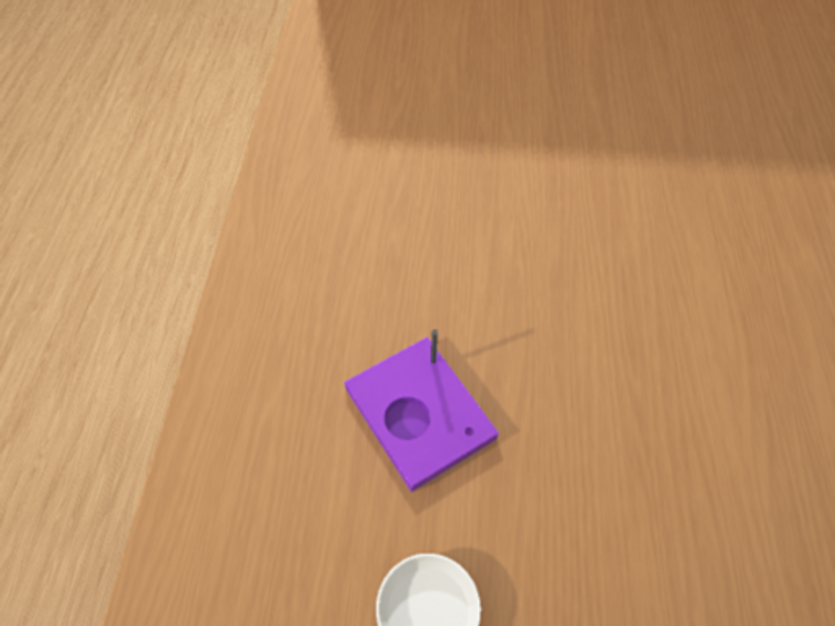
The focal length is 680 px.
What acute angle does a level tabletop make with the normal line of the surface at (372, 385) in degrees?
90 degrees

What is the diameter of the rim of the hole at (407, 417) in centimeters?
3.3 centimetres

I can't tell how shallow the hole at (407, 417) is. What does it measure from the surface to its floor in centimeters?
1.0 centimetres

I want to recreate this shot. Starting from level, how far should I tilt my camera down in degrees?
57 degrees

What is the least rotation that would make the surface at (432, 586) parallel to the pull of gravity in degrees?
90 degrees

